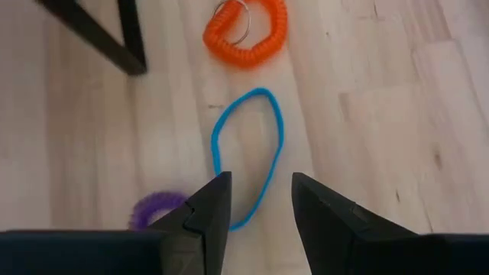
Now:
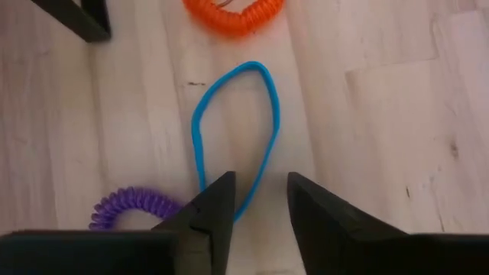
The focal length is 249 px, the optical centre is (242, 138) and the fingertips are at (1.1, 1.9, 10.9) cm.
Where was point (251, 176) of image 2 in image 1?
[261, 182]
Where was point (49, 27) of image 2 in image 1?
[99, 63]
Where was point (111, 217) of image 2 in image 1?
[144, 217]
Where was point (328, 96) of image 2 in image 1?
[325, 115]
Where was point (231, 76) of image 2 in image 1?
[244, 99]
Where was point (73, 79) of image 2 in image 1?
[117, 105]
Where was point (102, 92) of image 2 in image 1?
[140, 115]
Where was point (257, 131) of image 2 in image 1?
[266, 145]
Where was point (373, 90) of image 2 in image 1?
[363, 109]
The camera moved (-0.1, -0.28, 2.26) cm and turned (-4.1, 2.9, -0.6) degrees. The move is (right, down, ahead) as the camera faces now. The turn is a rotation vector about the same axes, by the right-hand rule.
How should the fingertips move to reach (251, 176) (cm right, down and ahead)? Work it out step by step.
Match in image 1: (261, 182)
Lens distortion: small
Corrected for the turn = (261, 182) rotated by (4.1, -2.9, 0.6) degrees = (248, 164)
Shift in y = 164 − 176 = -12 px
Pixels from centre = 164 − 138 = 26 px
Depth = (focal length × move down − pixels from centre × move ahead) ÷ shift = (249 × (-0.28) − 26 × 2.26) ÷ (-12) = (-69.72 − 58.76) ÷ (-12) = -128.48 ÷ (-12) = 10.7 cm
Right of the camera = (x − centre x) × depth ÷ focal length = (251 − 242) × 10.7 ÷ 249 = 0.4 cm
Down from the camera = (y − centre y) × depth ÷ focal length = (176 − 138) × 10.7 ÷ 249 = 1.6 cm
Offset = (right, down, depth) − fingertips = (0.4, 1.6, 10.7) − (1.1, 1.9, 10.9) = (-0.7, -0.3, -0.2) cm
Would closing now pinch that exact spot? yes
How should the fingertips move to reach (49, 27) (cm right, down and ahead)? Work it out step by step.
Match in image 1: (99, 63)
Lens distortion: small
Corrected for the turn = (99, 63) rotated by (4.1, -2.9, 0.6) degrees = (79, 39)
Shift in x = 79 − 49 = 30 px
Pixels from centre = 79 − 242 = -163 px
Depth = (focal length × move right − pixels from centre × move ahead) ÷ shift = (249 × (-0.1) − (-163) × 2.26) ÷ 30 = (-24.9 − (-368.38)) ÷ 30 = 343.48 ÷ 30 = 11.4 cm
Right of the camera ≈ -9.0 cm
Down from the camera ≈ -5.2 cm
Offset = (right, down, depth) − fingertips = (-9.0, -5.2, 11.4) − (1.1, 1.9, 10.9) = (-10.1, -7.1, 0.5) cm
Would closing now pinch that exact spot? no
